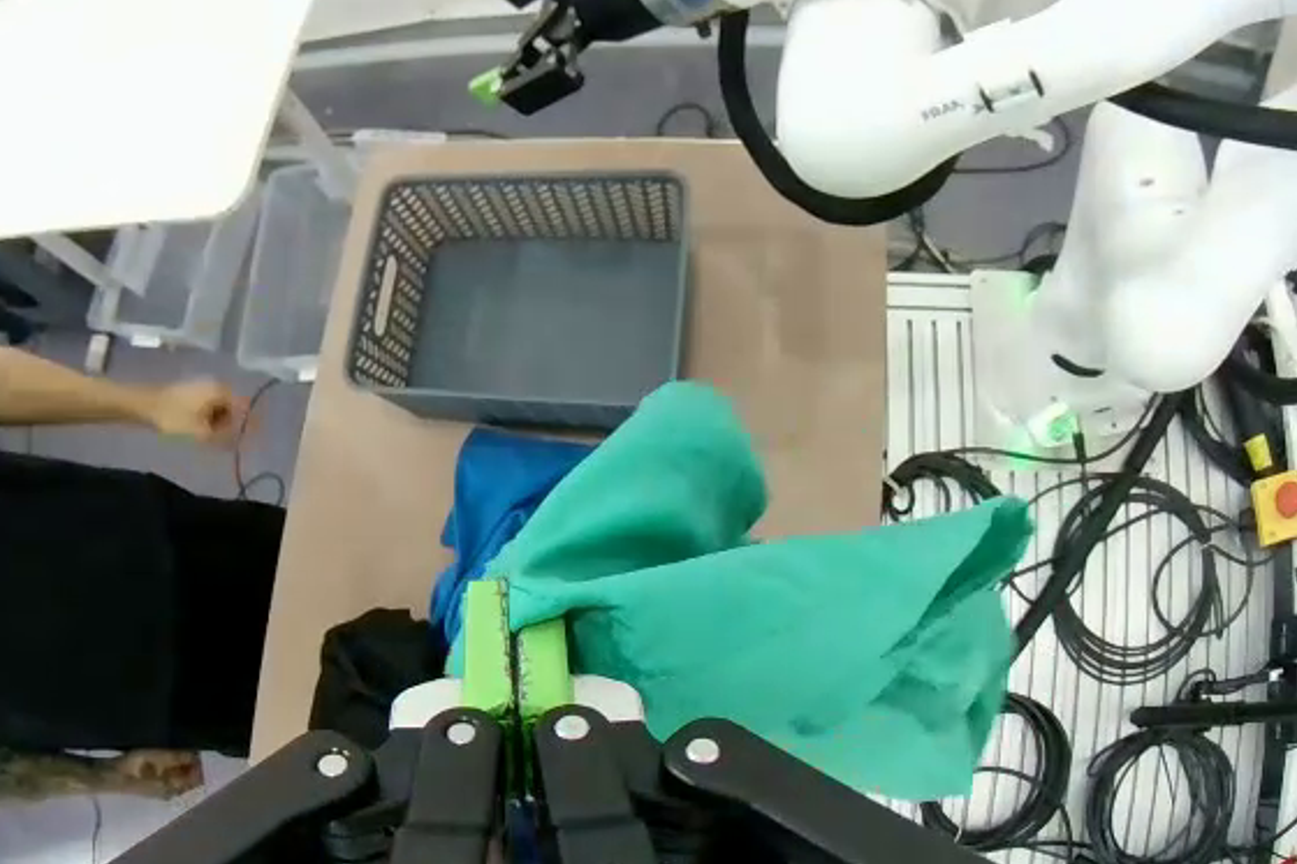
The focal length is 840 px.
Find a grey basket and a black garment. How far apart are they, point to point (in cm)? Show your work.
Grey basket: at (522, 297), depth ≈ 87.0 cm
Black garment: at (5, 591), depth ≈ 65.8 cm
Gap across the image ≈ 56.6 cm
Depth gap = 87.0 - 65.8 = 21.2 cm
Straight-line distance = √(gap across the image² + depth gap²) = √(56.6² + 21.2²) = 60.4 cm
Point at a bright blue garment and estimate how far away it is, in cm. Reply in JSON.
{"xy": [506, 471], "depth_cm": 74.6}
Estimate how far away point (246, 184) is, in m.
1.019
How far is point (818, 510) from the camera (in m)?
0.742
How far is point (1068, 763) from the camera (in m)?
0.716
